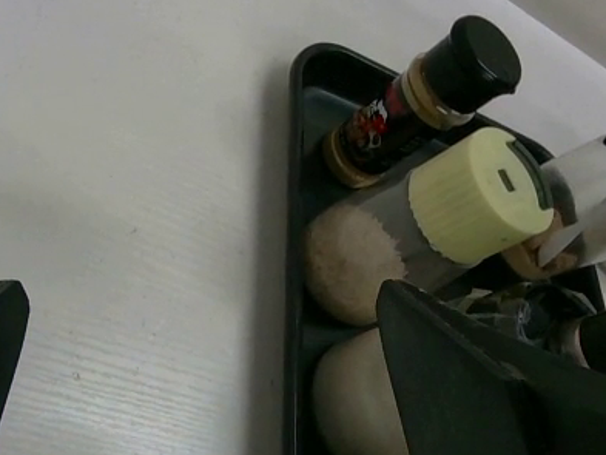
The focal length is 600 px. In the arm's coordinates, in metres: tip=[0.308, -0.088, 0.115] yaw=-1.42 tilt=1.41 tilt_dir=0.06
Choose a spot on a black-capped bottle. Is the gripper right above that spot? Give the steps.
Black-capped bottle: pixel (471, 68)
Going straight down, the gripper lands at: (73, 386)
Gap right in the image ~ 0.129 m
Gap up in the image ~ 0.129 m
Image right, in the arm's axes = (cos(yaw), sin(yaw)) = (cos(-1.42), sin(-1.42)) = (0.150, -0.989)
Image up, in the arm's axes = (-sin(yaw), cos(yaw)) = (0.989, 0.150)
Move = gap right * image right + gap up * image up = 0.129 * (0.150, -0.989) + 0.129 * (0.989, 0.150) = (0.147, -0.108) m
Target = tip + move = (0.308, -0.088) + (0.147, -0.108) = (0.455, -0.196) m
Length of the move = sqrt(0.147**2 + (-0.108)**2) = 0.182 m
Lined up (within 0.02 m)? 0.182 >= 0.02, so no
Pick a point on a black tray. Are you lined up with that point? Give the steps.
Black tray: pixel (333, 80)
Going straight down, the gripper lands at: (73, 386)
Gap right in the image ~ 0.132 m
Gap up in the image ~ 0.195 m
Image right, in the arm's axes = (cos(yaw), sin(yaw)) = (cos(-1.42), sin(-1.42)) = (0.150, -0.989)
Image up, in the arm's axes = (-sin(yaw), cos(yaw)) = (0.989, 0.150)
Move = gap right * image right + gap up * image up = 0.132 * (0.150, -0.989) + 0.195 * (0.989, 0.150) = (0.213, -0.101) m
Target = tip + move = (0.308, -0.088) + (0.213, -0.101) = (0.521, -0.189) m
Length of the move = sqrt(0.213**2 + (-0.101)**2) = 0.236 m
Lined up (within 0.02 m)? 0.236 >= 0.02, so no
